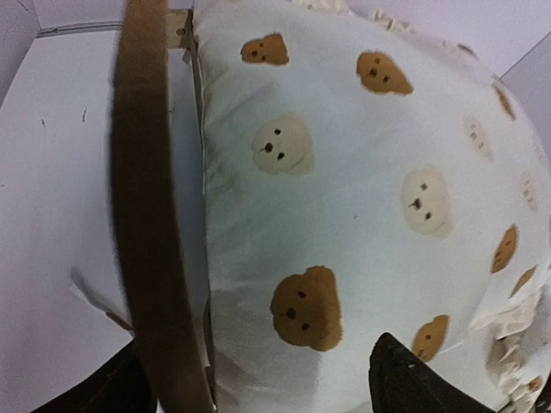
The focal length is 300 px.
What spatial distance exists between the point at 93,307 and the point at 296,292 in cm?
22.9

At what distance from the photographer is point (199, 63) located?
0.685ft

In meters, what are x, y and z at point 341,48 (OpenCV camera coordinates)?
(0.047, -0.099, 0.168)

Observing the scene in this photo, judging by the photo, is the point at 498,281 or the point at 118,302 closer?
the point at 498,281

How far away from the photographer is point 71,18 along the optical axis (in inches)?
14.53

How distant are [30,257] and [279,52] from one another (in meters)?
0.314

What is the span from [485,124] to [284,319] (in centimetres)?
19.1

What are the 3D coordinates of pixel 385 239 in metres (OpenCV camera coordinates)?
(0.056, 0.018, 0.132)

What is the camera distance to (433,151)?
14.4 centimetres

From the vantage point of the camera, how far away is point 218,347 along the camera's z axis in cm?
13.9

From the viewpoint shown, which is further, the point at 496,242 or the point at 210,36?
the point at 210,36

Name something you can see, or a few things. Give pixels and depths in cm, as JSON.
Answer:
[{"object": "headboard", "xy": [146, 215], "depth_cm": 5.1}]

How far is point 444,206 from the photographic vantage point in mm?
138

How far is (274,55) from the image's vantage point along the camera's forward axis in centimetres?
17.8

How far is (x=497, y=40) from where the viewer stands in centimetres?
51.6

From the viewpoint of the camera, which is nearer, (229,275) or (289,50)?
(229,275)

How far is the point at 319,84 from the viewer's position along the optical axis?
16.1cm

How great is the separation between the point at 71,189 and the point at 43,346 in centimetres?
17.5
